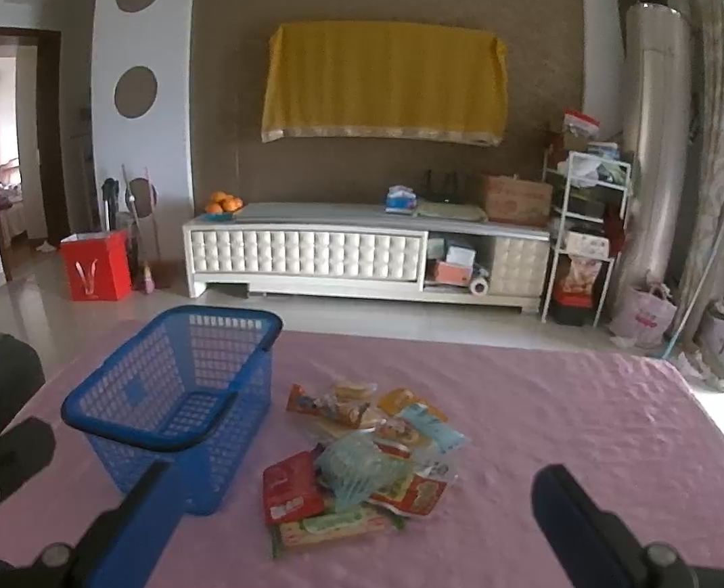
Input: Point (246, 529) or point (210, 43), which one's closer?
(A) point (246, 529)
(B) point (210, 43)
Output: (A) point (246, 529)
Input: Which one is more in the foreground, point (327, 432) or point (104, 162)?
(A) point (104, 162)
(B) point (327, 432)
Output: (B) point (327, 432)
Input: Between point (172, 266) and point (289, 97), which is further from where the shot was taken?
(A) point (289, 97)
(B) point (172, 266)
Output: (B) point (172, 266)
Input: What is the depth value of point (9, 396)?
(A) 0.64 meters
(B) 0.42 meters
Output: (A) 0.64 meters
